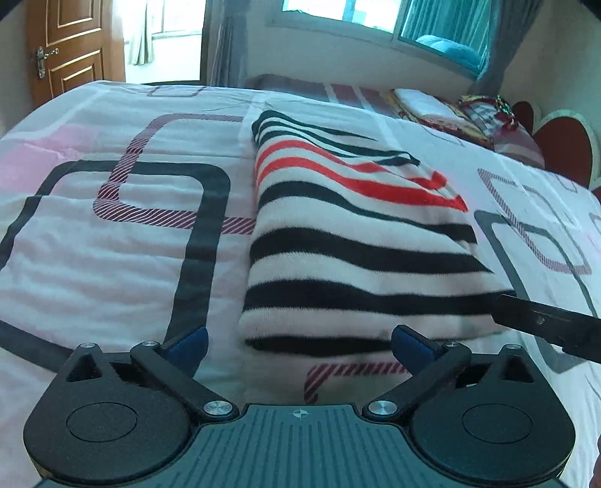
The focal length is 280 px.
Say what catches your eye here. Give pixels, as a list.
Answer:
- sweater (353, 240)
- bedspread (112, 262)

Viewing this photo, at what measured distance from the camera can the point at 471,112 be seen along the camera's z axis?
4.743ft

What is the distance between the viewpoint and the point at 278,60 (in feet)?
4.63

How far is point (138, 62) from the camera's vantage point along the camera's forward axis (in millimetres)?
2179

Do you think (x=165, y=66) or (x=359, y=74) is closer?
(x=359, y=74)

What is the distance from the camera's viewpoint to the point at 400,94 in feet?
4.53

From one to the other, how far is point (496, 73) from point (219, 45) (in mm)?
1982

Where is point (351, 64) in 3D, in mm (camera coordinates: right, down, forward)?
(297, -1278, 1489)

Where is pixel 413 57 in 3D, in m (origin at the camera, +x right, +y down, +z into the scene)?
(0.751, -1.408, 1.463)

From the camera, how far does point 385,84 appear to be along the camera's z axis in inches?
62.80

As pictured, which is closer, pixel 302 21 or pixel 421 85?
pixel 302 21

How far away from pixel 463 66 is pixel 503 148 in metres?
0.86

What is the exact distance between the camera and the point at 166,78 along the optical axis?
2.40 meters

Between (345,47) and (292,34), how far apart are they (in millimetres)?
351

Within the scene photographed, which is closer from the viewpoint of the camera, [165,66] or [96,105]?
[96,105]

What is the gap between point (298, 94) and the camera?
127.3 cm

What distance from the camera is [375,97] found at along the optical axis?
1531 millimetres

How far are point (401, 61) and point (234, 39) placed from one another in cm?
110.7
